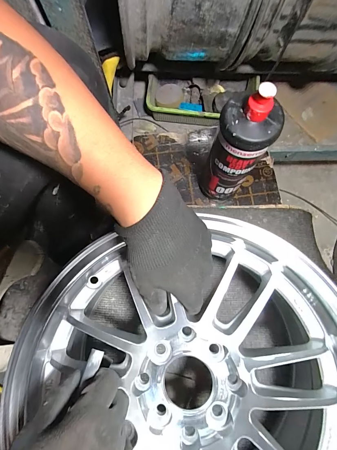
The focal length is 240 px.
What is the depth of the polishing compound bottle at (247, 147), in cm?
40.4
